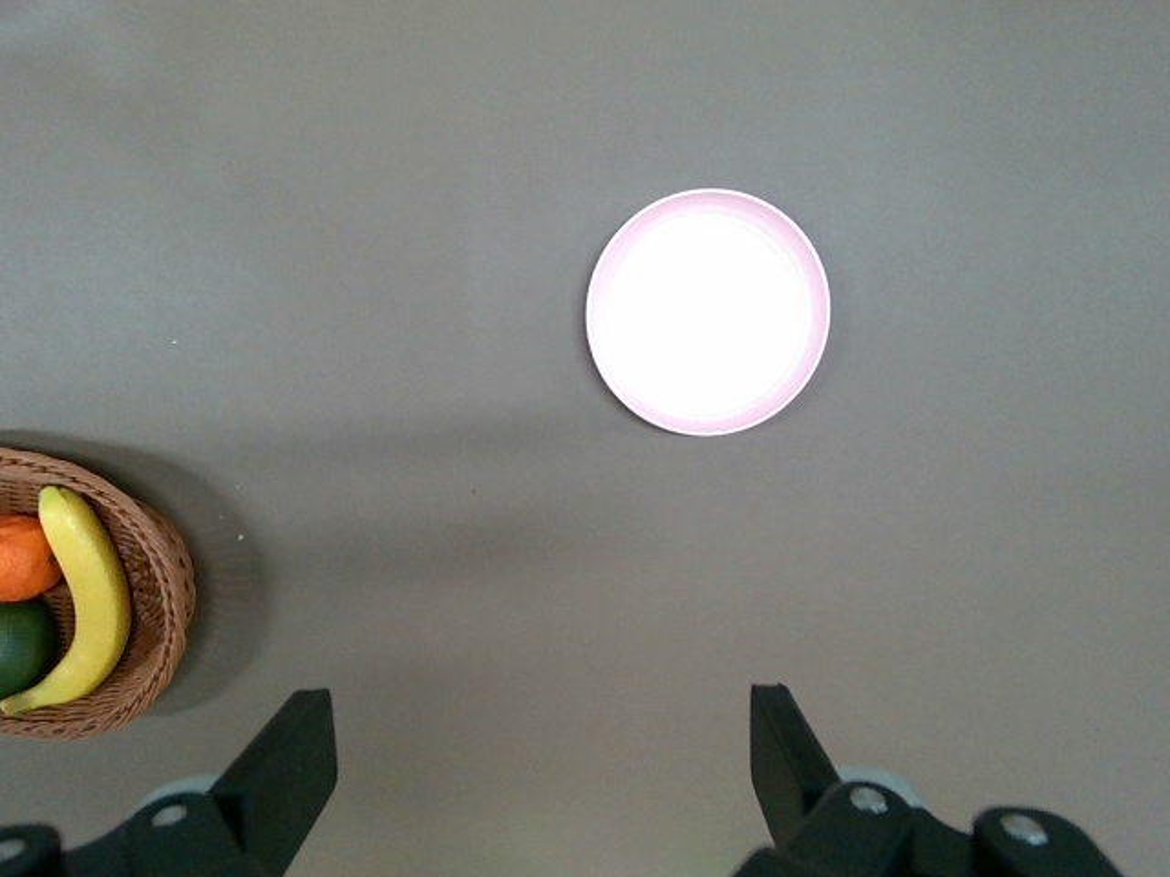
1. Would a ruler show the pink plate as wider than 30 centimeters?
no
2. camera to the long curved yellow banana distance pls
roughly 58.0 centimeters
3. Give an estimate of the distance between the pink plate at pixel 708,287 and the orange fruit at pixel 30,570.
roughly 60.2 centimeters
